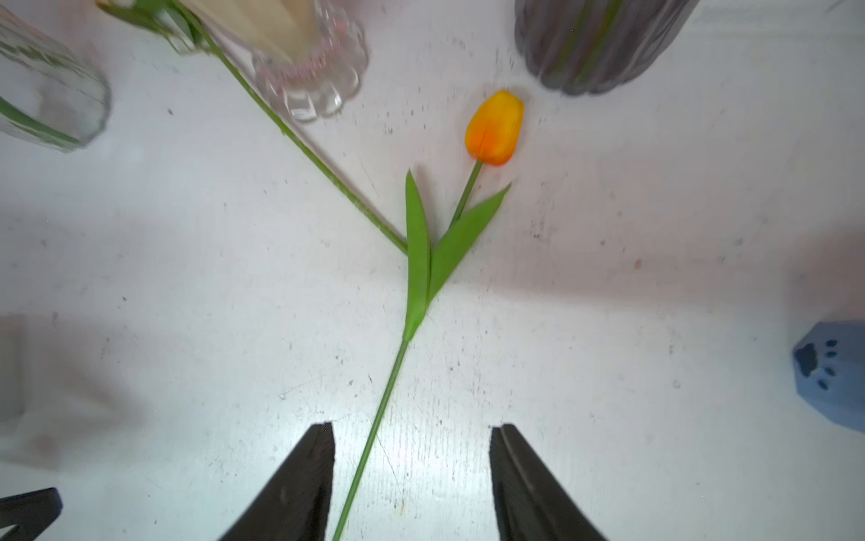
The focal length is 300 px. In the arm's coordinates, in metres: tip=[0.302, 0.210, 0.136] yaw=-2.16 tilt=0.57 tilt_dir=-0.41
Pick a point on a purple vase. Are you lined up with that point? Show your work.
Purple vase: at (594, 42)
Spot straight below the gripper: (439, 362)
Offset right in the picture ~ 0.094 m
Offset up in the picture ~ 0.185 m
Picture right, in the arm's axes = (cos(yaw), sin(yaw)) = (cos(-2.16), sin(-2.16)) = (-0.556, -0.831)
Picture up, in the arm's axes = (-sin(yaw), cos(yaw)) = (0.831, -0.556)
Move = offset right * picture right + offset up * picture up = 0.094 * (-0.556, -0.831) + 0.185 * (0.831, -0.556) = (0.101, -0.181) m
Target = tip + move = (0.302, 0.210) + (0.101, -0.181) = (0.403, 0.029) m
Distance to move = sqrt(0.101**2 + (-0.181)**2) = 0.207 m
Lined up (within 0.02 m)? 0.207 >= 0.02, so no
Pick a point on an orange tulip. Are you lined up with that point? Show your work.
Orange tulip: at (494, 129)
Spot straight below the gripper: (439, 362)
Offset right in the picture ~ 0.038 m
Offset up in the picture ~ 0.148 m
Picture right, in the arm's axes = (cos(yaw), sin(yaw)) = (cos(-2.16), sin(-2.16)) = (-0.556, -0.831)
Picture up, in the arm's axes = (-sin(yaw), cos(yaw)) = (0.831, -0.556)
Move = offset right * picture right + offset up * picture up = 0.038 * (-0.556, -0.831) + 0.148 * (0.831, -0.556) = (0.102, -0.114) m
Target = tip + move = (0.302, 0.210) + (0.102, -0.114) = (0.404, 0.096) m
Distance to move = sqrt(0.102**2 + (-0.114)**2) = 0.153 m
Lined up (within 0.02 m)? 0.153 >= 0.02, so no
